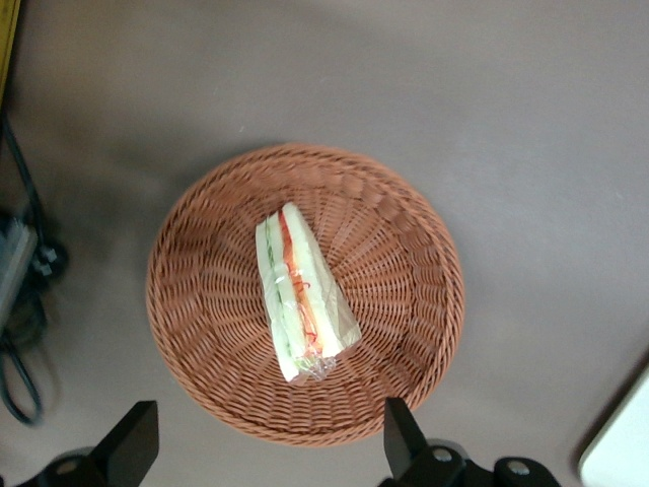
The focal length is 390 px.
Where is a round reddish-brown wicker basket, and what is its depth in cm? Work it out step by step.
Location: (388, 249)
Edge pixels: (147, 295), (462, 295)
Span in pixels = 462 - 147 = 315 px
True span ≈ 28.8 cm
Depth = focal length * true span / span in pixels = 390 * 28.8 / 315 = 35.7 cm
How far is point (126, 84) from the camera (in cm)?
37.6
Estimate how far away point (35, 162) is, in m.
0.396
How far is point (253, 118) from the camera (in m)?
0.378
